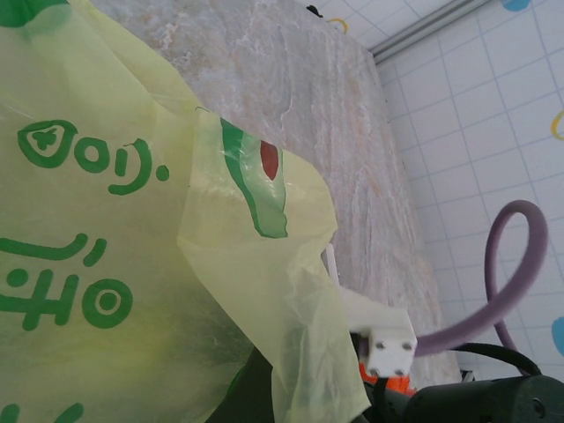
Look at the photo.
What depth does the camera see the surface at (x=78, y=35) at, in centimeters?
Looking through the camera, the surface at (x=78, y=35) is about 20.1 centimeters away.

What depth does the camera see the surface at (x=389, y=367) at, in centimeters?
Looking through the camera, the surface at (x=389, y=367) is about 12.0 centimeters away.

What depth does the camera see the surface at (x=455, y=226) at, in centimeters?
Looking through the camera, the surface at (x=455, y=226) is about 71.7 centimeters away.

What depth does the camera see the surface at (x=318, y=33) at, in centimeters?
Looking through the camera, the surface at (x=318, y=33) is about 56.5 centimeters away.

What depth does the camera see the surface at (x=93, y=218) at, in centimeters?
Looking through the camera, the surface at (x=93, y=218) is about 19.0 centimeters away.

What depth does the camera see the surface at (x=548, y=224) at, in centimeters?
Looking through the camera, the surface at (x=548, y=224) is about 62.3 centimeters away.

